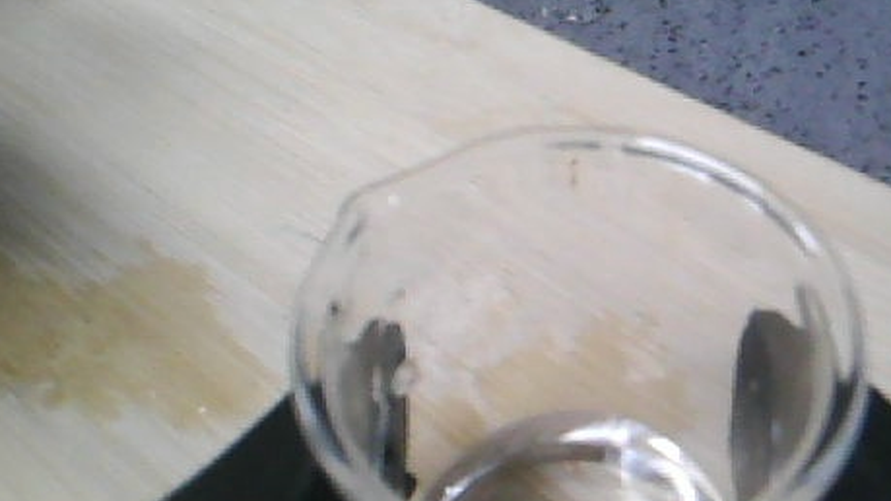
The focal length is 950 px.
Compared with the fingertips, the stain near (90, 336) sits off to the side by 8 cm to the left.
